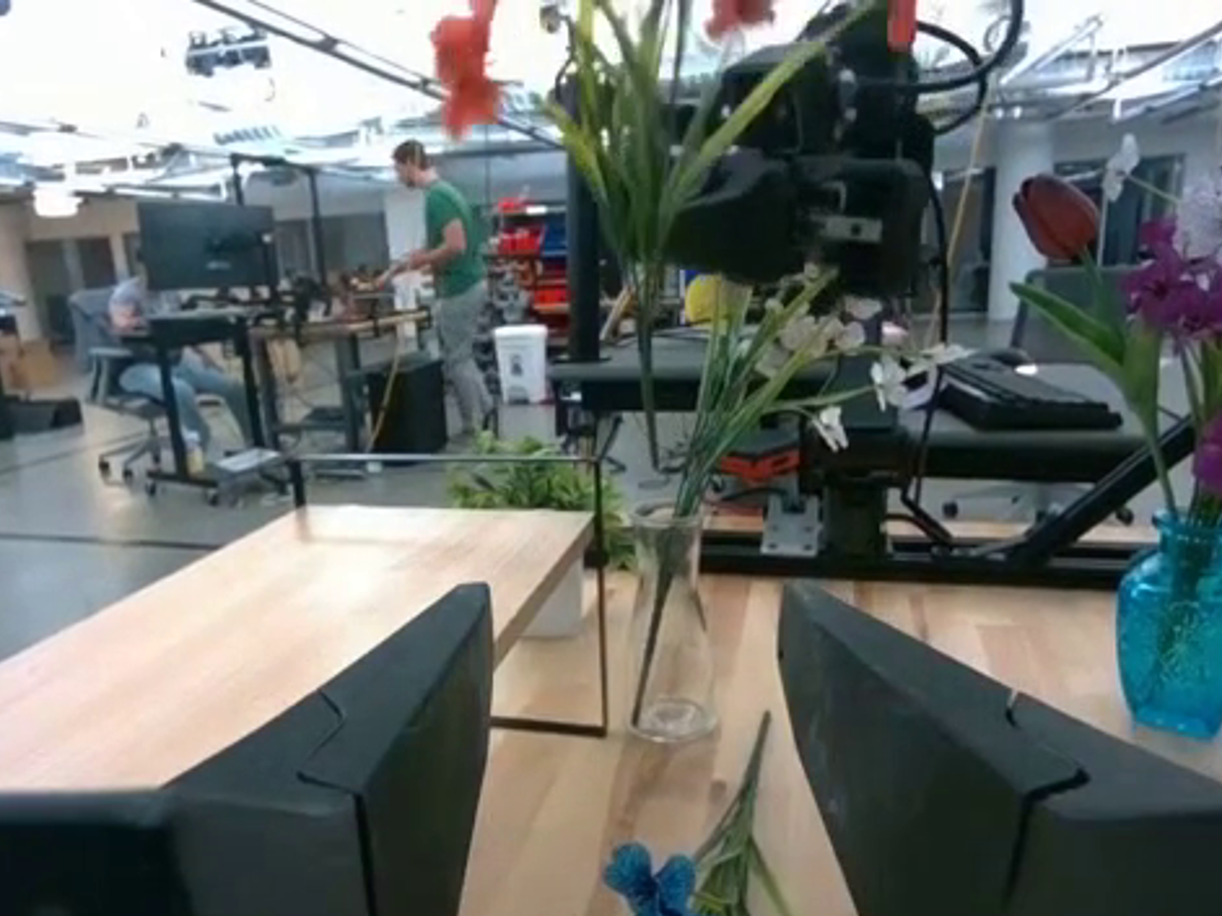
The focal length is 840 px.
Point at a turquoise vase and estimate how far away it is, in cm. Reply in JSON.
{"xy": [1192, 618], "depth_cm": 48.7}
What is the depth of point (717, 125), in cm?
40.8
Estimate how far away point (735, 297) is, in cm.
45.7
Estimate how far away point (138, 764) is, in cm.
26.4
